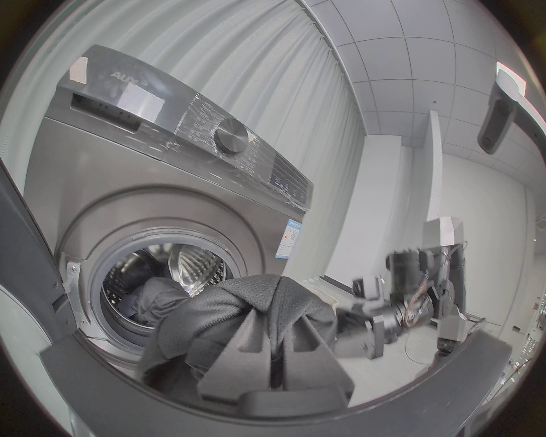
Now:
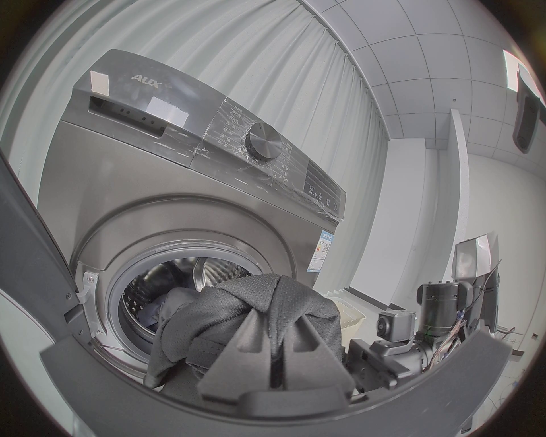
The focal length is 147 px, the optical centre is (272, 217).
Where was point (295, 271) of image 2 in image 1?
[264, 257]
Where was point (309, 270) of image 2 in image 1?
[277, 256]
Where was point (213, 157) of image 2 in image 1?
[184, 151]
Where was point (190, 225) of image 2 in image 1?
[164, 214]
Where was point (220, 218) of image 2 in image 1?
[191, 206]
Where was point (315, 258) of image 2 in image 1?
[283, 245]
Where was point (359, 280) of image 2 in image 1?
[333, 269]
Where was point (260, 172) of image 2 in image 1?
[228, 164]
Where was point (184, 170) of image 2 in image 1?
[157, 162]
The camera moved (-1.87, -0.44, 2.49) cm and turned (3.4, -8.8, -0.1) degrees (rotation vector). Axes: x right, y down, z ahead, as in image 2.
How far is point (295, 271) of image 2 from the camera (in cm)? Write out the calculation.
Same point in image 1: (264, 257)
Lens distortion: small
Corrected for the turn = (264, 257) rotated by (-3.4, 8.8, 0.1) degrees = (287, 267)
Disparity in x = 287 - 295 = -8 px, too small to triangulate
Estimated depth ≈ 33.6 cm
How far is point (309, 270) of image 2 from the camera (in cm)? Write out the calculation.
Same point in image 1: (277, 256)
Lens distortion: small
Corrected for the turn = (277, 256) rotated by (-3.4, 8.8, 0.1) degrees = (300, 266)
Disparity in x = 300 - 309 = -9 px, too small to triangulate
Estimated depth ≈ 36.5 cm
